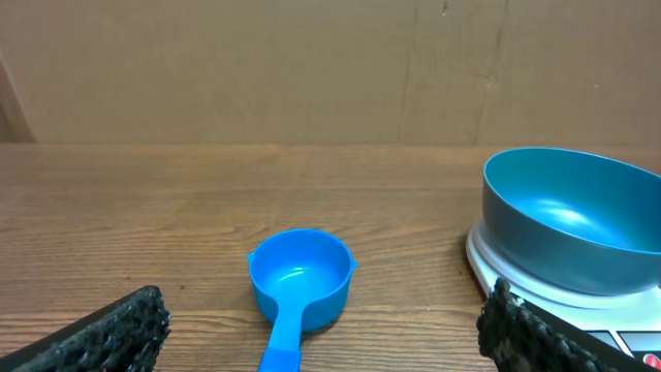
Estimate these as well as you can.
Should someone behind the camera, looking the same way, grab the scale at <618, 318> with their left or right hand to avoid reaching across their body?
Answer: Right
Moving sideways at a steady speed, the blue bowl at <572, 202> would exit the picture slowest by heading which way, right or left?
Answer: Left
